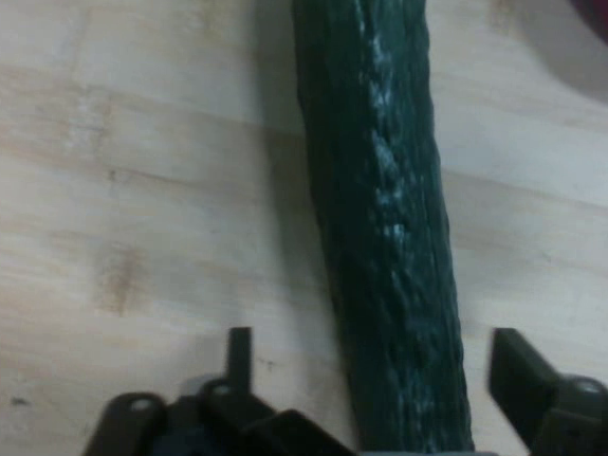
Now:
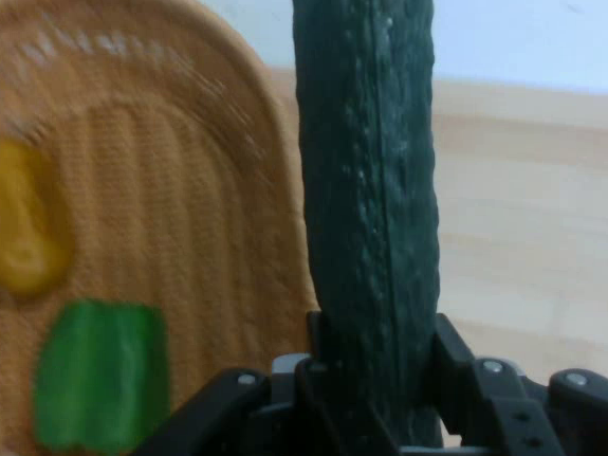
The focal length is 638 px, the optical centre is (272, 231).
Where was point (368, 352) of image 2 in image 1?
moved
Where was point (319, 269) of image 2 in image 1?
moved
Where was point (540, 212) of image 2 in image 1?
out of view
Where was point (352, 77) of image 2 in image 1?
moved
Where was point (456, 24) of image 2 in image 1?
out of view
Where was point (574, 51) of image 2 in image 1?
out of view
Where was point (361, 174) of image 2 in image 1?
moved
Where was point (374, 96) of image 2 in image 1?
moved
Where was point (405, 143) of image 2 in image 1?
moved
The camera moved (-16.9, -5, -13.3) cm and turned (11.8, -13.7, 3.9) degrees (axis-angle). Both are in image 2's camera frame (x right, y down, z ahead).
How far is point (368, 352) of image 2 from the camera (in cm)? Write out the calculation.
In image 1: it moved, so can't triangulate
Depth by eye: about 14.9 cm
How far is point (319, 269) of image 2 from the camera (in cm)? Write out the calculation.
In image 1: it moved, so can't triangulate
Depth by eye: about 15.3 cm
